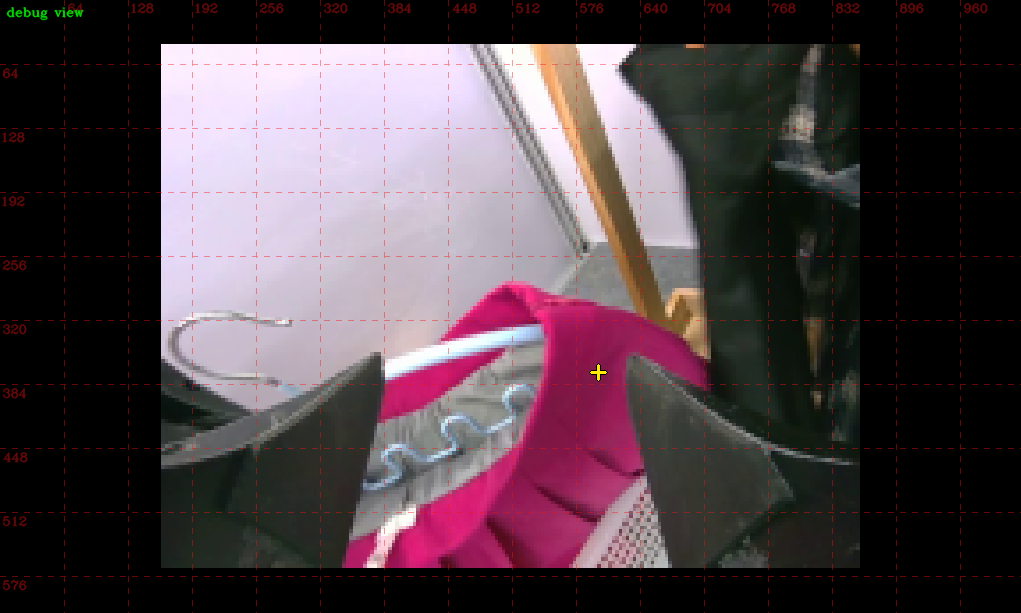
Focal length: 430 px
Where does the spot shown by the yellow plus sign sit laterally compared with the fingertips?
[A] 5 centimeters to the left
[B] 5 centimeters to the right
[B]
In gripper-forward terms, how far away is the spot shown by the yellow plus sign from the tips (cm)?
5 centimeters.
